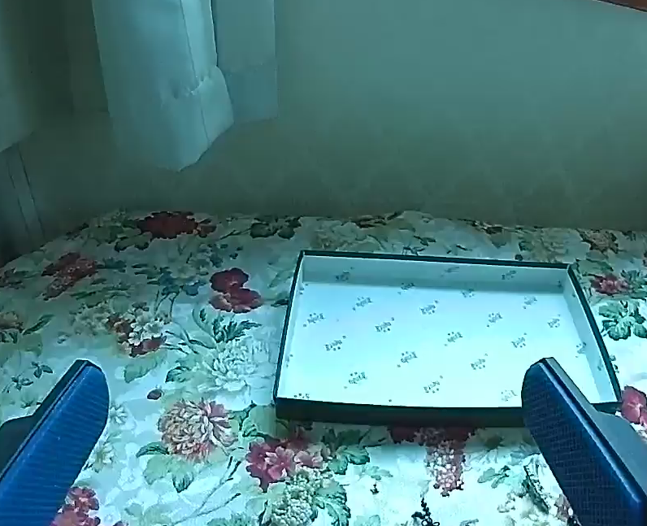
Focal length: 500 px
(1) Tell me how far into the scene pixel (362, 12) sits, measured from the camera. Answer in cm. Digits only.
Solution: 60.4
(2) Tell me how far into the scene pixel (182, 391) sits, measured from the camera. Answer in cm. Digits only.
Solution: 46.3
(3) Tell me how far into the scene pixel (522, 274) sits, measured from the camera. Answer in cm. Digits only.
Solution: 57.6
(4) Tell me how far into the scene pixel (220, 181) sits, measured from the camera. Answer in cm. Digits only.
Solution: 76.0
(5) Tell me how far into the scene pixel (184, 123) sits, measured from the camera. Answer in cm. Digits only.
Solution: 49.5
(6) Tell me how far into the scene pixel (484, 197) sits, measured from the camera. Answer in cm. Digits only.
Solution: 77.3
